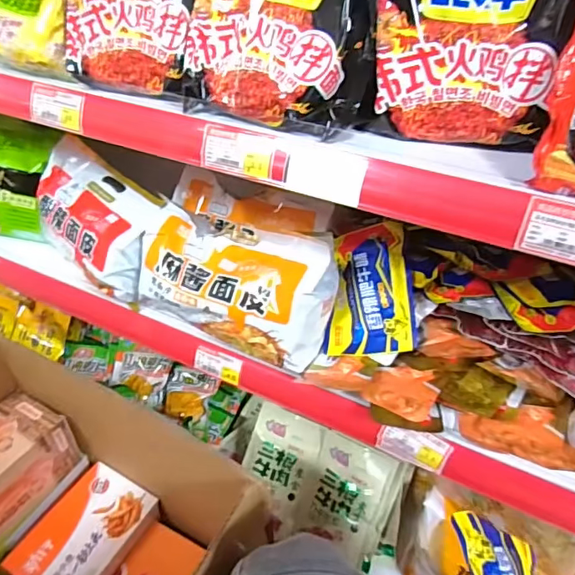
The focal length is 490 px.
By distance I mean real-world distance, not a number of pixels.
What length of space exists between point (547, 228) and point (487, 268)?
202mm

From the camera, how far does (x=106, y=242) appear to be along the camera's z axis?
2.017 feet

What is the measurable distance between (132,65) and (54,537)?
0.641 m

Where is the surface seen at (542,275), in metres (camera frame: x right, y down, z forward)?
(0.286, -0.014, 0.550)

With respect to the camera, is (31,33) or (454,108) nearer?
(454,108)

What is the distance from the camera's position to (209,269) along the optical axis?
57.7 cm

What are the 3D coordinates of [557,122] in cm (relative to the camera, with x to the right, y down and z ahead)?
(19.4, -11.9, 35.1)

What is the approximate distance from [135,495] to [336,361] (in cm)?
41.4

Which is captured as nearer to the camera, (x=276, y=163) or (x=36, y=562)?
(x=276, y=163)

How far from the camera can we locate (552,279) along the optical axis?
55.4 cm

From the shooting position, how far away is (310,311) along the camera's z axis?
543mm

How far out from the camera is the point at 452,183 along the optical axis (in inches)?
14.99

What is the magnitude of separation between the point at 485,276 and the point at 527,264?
0.048 m

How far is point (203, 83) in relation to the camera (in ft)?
1.434

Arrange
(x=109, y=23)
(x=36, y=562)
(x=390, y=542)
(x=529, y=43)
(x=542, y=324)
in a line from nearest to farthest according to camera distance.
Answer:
(x=529, y=43) → (x=109, y=23) → (x=542, y=324) → (x=36, y=562) → (x=390, y=542)

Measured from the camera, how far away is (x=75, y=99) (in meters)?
0.496

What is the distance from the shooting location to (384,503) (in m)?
0.763

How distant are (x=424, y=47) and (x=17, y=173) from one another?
614mm

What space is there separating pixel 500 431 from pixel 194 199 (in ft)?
1.582

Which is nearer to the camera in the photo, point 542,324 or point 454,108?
point 454,108

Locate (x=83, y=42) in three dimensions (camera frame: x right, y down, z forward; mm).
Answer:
(-201, -241, 472)

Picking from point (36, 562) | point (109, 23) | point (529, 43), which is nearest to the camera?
point (529, 43)

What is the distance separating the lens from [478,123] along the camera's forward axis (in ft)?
1.277
